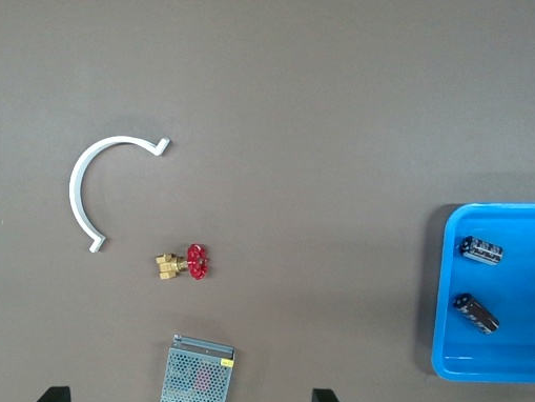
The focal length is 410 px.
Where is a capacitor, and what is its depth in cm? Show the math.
Pixel: (475, 313)
Edge pixels: (458, 296), (495, 330)
Size in the image = √((495 - 458)² + (330 - 296)²) = 50 px
True size ≈ 7.0 cm
Depth = focal length × true size / size in the image = 410 × 7.0 / 50 = 57.4 cm
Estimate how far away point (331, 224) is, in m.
0.60
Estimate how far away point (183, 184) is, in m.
0.61
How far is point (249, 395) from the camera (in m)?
0.66
